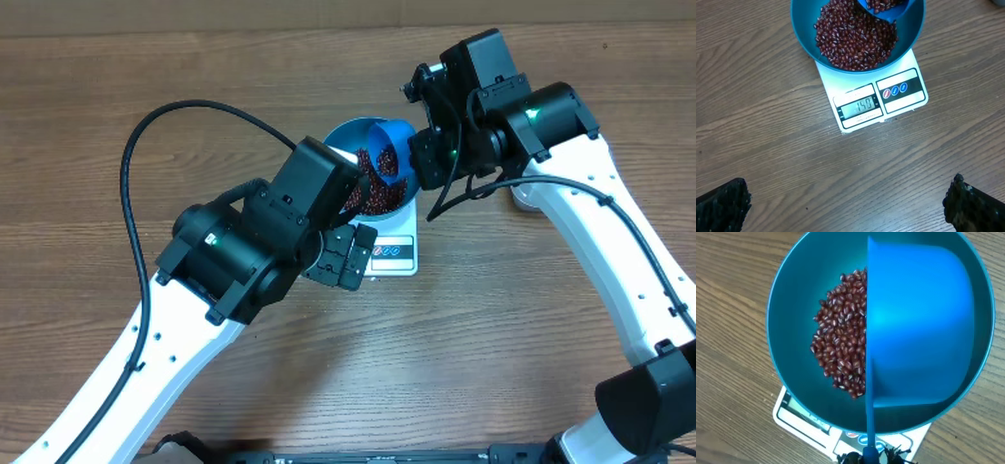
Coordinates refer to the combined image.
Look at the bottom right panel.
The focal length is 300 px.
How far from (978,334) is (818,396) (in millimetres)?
135

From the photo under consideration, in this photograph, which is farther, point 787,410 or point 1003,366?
point 787,410

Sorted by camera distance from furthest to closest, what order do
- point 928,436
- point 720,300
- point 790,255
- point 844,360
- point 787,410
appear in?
1. point 720,300
2. point 787,410
3. point 928,436
4. point 844,360
5. point 790,255

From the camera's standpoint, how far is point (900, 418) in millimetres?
219

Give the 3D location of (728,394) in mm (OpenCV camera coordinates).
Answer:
(-142, 55, 363)

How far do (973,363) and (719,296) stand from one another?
311 millimetres

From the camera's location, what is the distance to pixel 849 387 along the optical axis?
0.26 meters

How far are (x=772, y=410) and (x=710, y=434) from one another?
0.290 ft

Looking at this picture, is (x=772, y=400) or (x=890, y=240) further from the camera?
(x=772, y=400)

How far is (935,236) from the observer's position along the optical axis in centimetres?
21.7

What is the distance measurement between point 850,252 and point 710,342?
21.7 cm

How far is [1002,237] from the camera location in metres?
0.28

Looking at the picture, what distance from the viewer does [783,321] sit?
0.823 ft

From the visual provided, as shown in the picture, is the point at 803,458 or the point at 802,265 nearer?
the point at 802,265

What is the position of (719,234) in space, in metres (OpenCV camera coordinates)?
(-0.159, -0.138, 0.384)

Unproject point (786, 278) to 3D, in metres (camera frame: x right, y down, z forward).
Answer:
(-0.050, -0.055, 0.243)

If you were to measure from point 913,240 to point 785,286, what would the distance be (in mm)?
110

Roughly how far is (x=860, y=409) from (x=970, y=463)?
0.13 meters

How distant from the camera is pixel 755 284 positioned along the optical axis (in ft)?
1.19

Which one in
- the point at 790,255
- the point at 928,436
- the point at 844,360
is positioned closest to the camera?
the point at 790,255

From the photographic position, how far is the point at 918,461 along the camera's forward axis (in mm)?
291

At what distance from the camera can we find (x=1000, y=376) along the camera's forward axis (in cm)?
27.3

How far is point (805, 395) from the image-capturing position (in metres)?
0.23
